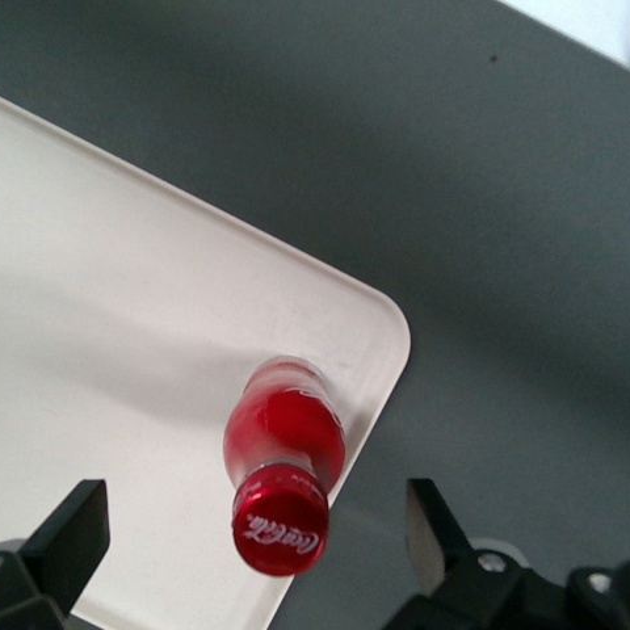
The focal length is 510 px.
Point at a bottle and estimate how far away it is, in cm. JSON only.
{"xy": [284, 433], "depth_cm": 20.1}
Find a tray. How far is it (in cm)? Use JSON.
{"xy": [68, 320], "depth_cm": 31.9}
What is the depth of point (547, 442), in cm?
33.1
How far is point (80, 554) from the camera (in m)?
0.12
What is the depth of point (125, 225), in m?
0.32
